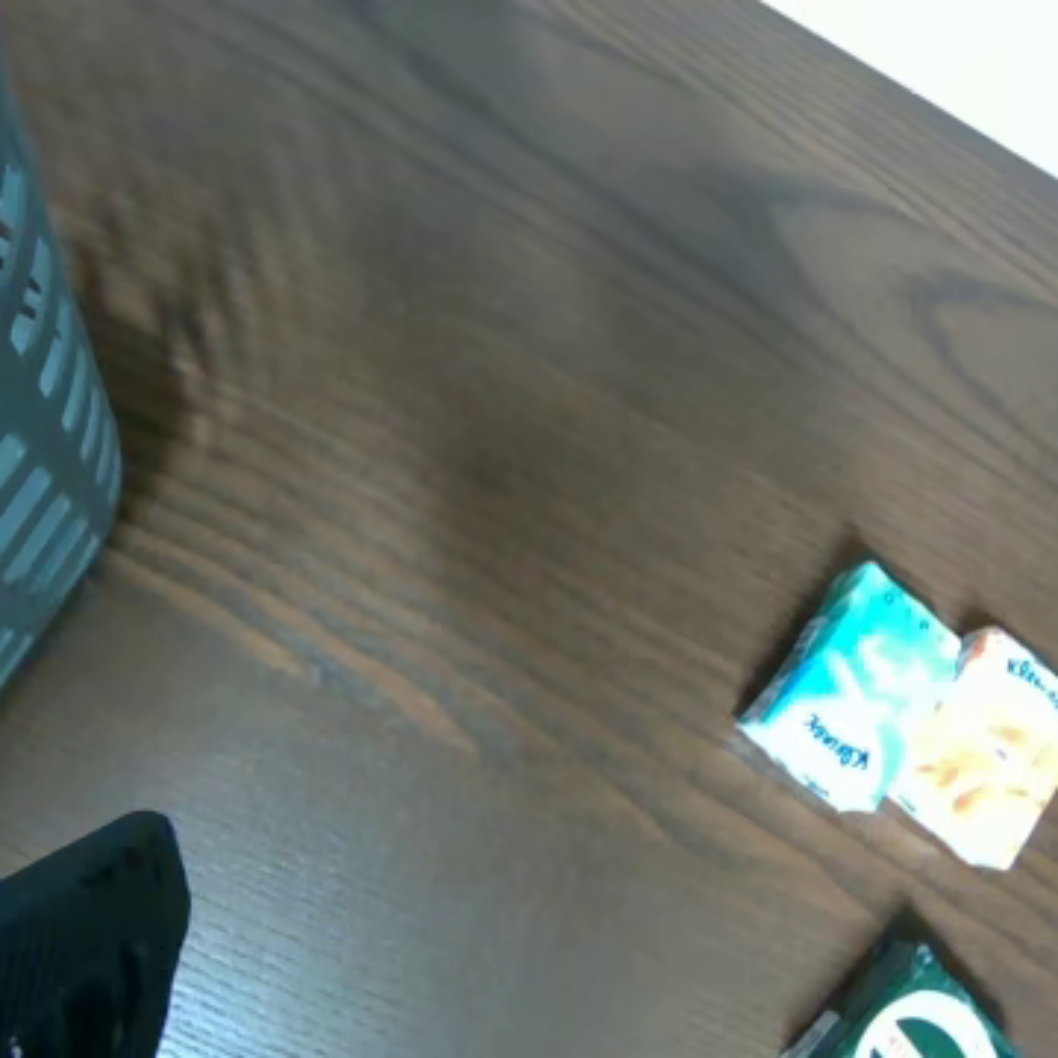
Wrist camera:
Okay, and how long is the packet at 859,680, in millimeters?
I'd put the packet at 859,680 at 78 mm.
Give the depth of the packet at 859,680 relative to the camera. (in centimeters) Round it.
33 cm or so.
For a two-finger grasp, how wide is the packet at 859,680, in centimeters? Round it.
Probably around 5 cm.
